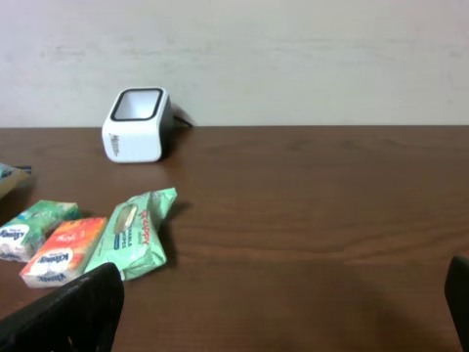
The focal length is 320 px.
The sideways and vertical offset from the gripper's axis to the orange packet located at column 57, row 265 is 8 inches to the left and 5 inches down.
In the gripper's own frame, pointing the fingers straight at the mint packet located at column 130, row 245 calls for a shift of 5 inches to the left and 4 inches down.
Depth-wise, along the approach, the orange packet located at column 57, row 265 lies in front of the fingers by 6 inches.
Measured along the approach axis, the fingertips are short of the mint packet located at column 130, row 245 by 7 inches.
